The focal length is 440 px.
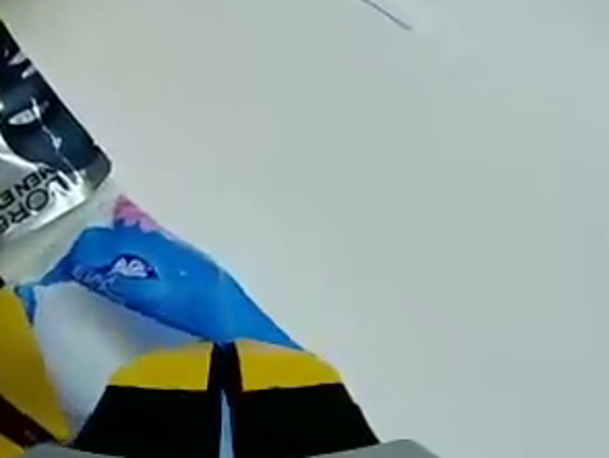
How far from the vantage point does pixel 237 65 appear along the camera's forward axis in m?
0.25

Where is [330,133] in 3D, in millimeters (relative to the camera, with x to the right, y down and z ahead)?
(15, -53, 240)

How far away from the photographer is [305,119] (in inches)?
9.46

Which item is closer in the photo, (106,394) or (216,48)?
(106,394)

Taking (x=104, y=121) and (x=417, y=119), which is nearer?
(x=104, y=121)

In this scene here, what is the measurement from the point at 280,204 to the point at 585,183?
229 mm

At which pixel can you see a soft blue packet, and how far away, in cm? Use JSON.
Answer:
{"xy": [135, 278], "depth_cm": 13.1}

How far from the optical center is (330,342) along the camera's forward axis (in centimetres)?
19.2

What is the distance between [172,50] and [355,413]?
0.24 meters

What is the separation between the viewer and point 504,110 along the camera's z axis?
284 millimetres

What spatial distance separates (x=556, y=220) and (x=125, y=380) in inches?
10.43

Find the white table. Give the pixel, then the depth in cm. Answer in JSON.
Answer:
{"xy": [473, 158], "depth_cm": 25.6}

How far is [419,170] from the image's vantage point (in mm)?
243

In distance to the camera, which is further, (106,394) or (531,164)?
(531,164)

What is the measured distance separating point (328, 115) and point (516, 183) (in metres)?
0.13

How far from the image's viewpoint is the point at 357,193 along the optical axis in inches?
8.94

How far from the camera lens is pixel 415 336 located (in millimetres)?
202

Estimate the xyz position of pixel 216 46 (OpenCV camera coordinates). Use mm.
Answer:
(-53, -113, 250)

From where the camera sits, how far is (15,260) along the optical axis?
170mm
